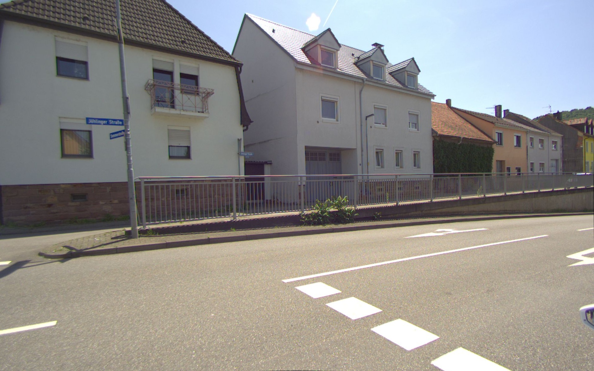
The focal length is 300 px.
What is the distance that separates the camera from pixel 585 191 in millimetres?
27076

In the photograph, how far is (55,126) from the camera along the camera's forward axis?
11027 mm

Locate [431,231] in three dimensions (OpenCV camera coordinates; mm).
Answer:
(4387, 1382, 10127)

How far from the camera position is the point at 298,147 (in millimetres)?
17348

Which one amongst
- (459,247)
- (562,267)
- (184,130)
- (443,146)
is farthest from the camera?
(443,146)

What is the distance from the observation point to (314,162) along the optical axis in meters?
20.1

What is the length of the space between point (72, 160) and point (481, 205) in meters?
19.7

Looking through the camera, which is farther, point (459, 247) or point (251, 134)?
point (251, 134)

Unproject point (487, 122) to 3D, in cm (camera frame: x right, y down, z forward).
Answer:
(1977, -661, 3194)

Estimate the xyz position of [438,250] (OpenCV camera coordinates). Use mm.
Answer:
(3244, 1399, 7090)

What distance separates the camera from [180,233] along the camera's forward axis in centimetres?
778

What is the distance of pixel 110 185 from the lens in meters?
12.0

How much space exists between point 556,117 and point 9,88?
7215 centimetres

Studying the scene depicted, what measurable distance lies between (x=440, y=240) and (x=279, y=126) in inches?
483

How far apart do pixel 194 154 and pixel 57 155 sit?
491cm

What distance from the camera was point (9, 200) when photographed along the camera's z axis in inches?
406

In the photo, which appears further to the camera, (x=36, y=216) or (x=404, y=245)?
(x=36, y=216)

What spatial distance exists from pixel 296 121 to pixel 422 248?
11675 millimetres

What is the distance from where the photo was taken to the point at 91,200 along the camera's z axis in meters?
11.7

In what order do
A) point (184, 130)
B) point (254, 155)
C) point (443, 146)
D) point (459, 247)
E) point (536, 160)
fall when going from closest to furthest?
point (459, 247) < point (184, 130) < point (254, 155) < point (443, 146) < point (536, 160)

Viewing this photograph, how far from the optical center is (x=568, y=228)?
11.8m

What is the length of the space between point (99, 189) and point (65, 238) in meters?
5.21
